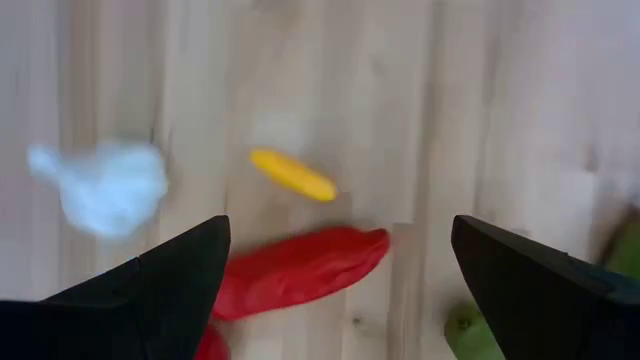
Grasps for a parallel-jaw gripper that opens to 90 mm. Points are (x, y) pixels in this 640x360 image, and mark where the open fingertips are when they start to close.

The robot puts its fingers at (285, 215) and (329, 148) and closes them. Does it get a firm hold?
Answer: Yes

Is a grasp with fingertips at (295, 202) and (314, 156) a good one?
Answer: Yes

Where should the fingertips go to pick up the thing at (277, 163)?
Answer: [[280, 199], [306, 148]]

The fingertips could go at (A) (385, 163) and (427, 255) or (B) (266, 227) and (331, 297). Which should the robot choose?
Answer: B

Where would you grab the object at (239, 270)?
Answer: [[291, 221], [316, 302]]

